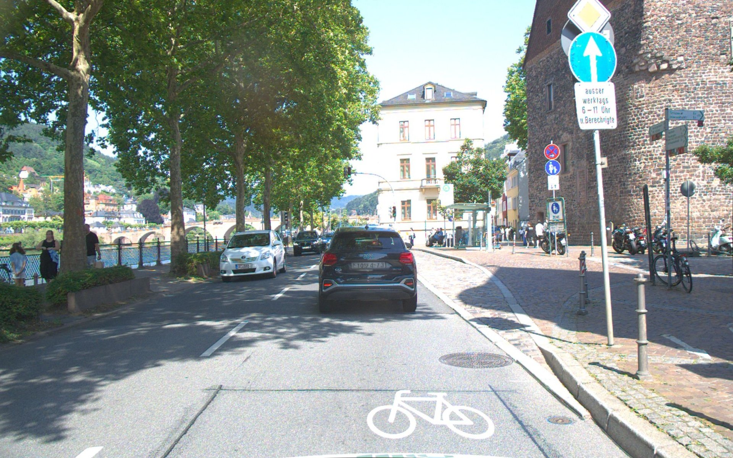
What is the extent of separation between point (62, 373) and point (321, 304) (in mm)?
5903

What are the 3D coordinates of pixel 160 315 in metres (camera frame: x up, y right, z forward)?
(-1.70, -4.22, 12.24)

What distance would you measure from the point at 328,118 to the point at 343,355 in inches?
962

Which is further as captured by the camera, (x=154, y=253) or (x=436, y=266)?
(x=154, y=253)

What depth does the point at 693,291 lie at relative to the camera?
1216 centimetres

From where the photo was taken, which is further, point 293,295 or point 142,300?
point 142,300

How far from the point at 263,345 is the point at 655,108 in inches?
1314

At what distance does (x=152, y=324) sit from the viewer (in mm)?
10998

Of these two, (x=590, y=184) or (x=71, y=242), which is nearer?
(x=71, y=242)

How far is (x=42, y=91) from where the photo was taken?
65.5 ft

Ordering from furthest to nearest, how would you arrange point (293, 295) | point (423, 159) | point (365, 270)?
1. point (423, 159)
2. point (293, 295)
3. point (365, 270)

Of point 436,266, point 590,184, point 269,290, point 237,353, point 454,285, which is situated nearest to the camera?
point 237,353

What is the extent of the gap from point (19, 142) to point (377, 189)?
48147 millimetres

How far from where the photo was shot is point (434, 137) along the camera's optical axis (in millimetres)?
64624

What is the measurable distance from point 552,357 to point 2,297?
841cm

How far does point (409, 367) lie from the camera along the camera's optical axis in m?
6.62

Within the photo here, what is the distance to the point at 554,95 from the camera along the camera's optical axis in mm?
46190

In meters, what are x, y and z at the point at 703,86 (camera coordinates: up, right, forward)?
(7.38, 18.47, 34.37)

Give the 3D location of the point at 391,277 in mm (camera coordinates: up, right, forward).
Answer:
(-835, 313, 10317)

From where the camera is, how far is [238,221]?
35.0 m

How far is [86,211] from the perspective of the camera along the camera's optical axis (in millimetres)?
14845

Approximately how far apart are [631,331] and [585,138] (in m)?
36.2

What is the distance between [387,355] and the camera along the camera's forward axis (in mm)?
7303
